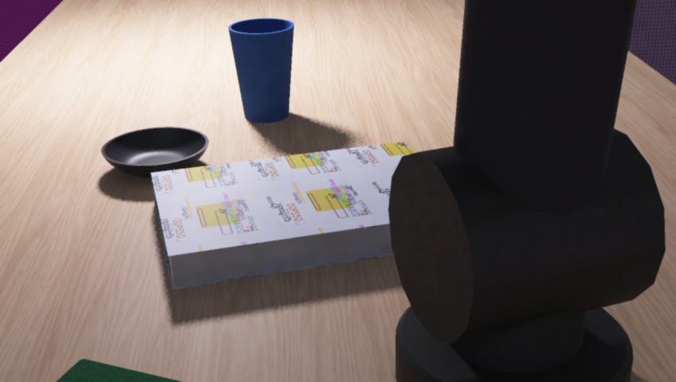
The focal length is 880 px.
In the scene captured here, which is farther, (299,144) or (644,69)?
(644,69)

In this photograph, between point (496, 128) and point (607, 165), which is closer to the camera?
point (496, 128)

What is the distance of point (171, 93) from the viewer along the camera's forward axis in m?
1.106

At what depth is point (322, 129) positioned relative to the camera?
97.5 centimetres

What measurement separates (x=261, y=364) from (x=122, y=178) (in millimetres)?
352

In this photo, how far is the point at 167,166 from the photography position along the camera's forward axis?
2.740ft

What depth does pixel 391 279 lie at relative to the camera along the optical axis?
67.3cm

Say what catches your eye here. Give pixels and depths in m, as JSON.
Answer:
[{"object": "book", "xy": [276, 213], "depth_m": 0.717}, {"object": "bowl", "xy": [155, 150], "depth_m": 0.914}, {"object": "cup", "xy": [263, 67], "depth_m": 0.964}]

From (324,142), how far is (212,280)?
302mm

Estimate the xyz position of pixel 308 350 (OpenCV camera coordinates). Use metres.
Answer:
(-0.020, 0.107, 0.590)

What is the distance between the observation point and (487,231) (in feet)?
1.466

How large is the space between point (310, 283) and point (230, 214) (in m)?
0.096

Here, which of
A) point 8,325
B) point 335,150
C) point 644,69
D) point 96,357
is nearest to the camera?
point 96,357

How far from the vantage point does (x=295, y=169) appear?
0.799 metres

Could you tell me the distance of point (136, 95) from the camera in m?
1.100

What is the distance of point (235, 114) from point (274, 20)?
0.388ft

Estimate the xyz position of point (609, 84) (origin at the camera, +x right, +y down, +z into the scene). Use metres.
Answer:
(0.134, -0.052, 0.434)

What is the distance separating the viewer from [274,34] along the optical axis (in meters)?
0.949
